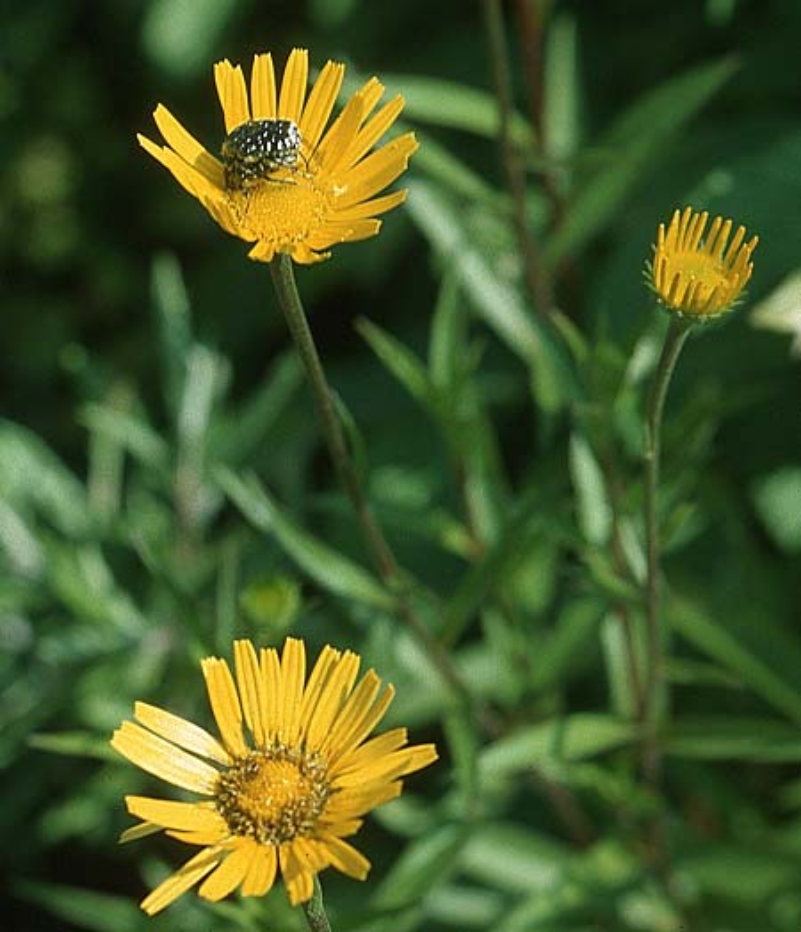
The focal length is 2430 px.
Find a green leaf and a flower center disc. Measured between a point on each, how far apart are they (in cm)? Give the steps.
Green leaf: at (495, 296), depth ≈ 42.3 cm
Flower center disc: at (273, 794), depth ≈ 29.3 cm
Difference across the image ≈ 7.6 cm
Depth difference = 42.3 - 29.3 = 13.0 cm
Straight-line distance = sqrt(difference across the image^2 + depth difference^2) = sqrt(7.6^2 + 13.0^2) = 15.1 cm
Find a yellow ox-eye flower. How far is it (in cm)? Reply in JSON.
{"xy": [271, 771], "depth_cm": 29.8}
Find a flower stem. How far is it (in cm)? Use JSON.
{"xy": [654, 545], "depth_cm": 32.0}
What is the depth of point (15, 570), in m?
0.443
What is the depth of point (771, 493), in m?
0.433
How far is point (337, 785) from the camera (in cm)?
29.5
